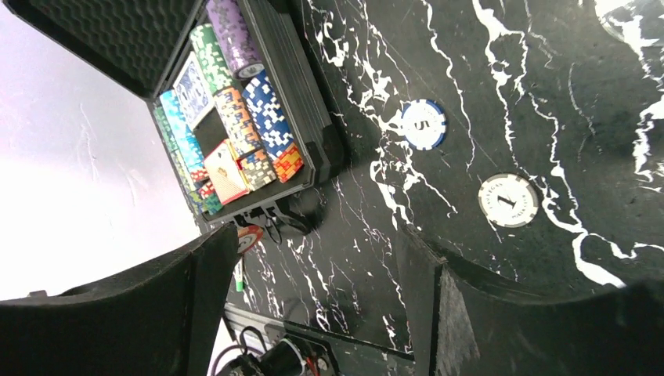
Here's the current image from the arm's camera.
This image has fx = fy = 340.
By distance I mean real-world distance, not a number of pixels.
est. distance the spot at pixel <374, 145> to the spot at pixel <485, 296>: 25.2 cm
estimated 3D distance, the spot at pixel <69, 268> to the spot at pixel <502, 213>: 75.6 cm
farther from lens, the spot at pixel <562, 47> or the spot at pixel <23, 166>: The spot at pixel <23, 166>
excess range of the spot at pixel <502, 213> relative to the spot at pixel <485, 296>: 17.5 cm
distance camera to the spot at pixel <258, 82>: 30.6 cm
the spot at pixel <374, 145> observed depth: 31.2 cm
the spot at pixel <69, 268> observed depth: 64.4 cm
